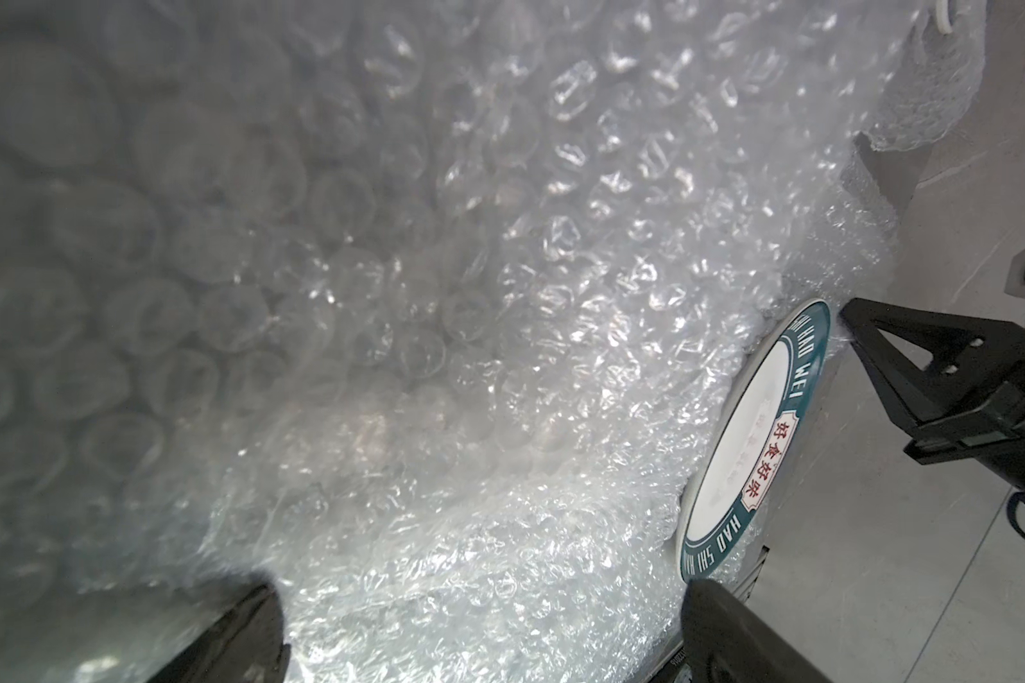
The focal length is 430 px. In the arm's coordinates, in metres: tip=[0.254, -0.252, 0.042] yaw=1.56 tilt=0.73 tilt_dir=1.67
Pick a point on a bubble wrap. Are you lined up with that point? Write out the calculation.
Bubble wrap: at (330, 287)
Where the gripper would land if lowered vertically: (419, 549)
Offset right in the picture ≈ -0.016 m
Offset up in the picture ≈ 0.068 m
Picture right, in the arm's axes = (cos(yaw), sin(yaw)) = (cos(1.56), sin(1.56)) = (0.011, 1.000)
Picture up, in the arm's axes = (-sin(yaw), cos(yaw)) = (-1.000, 0.011)
Move = offset right * picture right + offset up * picture up = -0.016 * (0.011, 1.000) + 0.068 * (-1.000, 0.011) = (-0.068, -0.015) m
New position = tip + move = (0.254, -0.252) + (-0.068, -0.015) = (0.186, -0.267) m
Distance to move = sqrt((-0.068)^2 + (-0.015)^2) = 0.070 m
Lined up (within 0.02 m)? 0.070 >= 0.02, so no
